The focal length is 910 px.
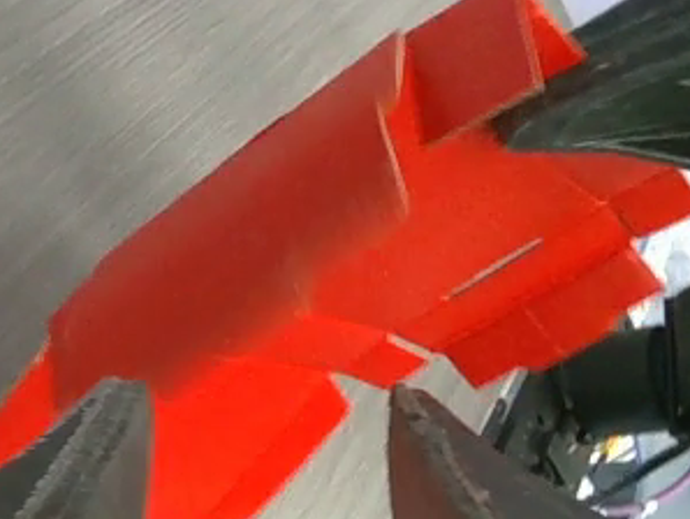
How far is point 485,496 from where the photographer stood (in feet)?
0.310

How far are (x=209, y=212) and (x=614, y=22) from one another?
9.1 centimetres

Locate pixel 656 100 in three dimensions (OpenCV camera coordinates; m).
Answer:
(0.064, -0.033, 0.193)

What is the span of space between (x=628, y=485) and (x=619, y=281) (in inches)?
14.56

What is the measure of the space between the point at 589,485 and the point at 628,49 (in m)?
0.430

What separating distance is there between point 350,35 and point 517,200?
0.930 feet

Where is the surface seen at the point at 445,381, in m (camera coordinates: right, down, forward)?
(0.052, 0.064, 0.481)

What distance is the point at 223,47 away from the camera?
1.341 feet

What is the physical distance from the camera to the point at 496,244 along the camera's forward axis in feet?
0.763

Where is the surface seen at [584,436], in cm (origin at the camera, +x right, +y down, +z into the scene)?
(14.2, 10.6, 54.9)

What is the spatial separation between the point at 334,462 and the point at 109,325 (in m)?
0.222

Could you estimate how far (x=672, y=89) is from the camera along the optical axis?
0.625ft

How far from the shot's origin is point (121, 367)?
0.199 metres

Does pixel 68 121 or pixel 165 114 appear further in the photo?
pixel 165 114

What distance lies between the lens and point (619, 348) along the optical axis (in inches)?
20.59

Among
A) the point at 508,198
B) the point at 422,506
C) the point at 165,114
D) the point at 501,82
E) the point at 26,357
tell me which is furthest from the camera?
the point at 165,114

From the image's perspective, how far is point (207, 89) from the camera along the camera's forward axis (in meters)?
0.395

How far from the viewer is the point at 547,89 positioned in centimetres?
19.2

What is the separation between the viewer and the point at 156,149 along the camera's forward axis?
36.6 cm

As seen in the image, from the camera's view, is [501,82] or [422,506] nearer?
[422,506]

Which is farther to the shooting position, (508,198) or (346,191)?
(508,198)

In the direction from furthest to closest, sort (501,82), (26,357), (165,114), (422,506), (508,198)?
1. (165,114)
2. (26,357)
3. (508,198)
4. (501,82)
5. (422,506)

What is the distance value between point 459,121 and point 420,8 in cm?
40.0
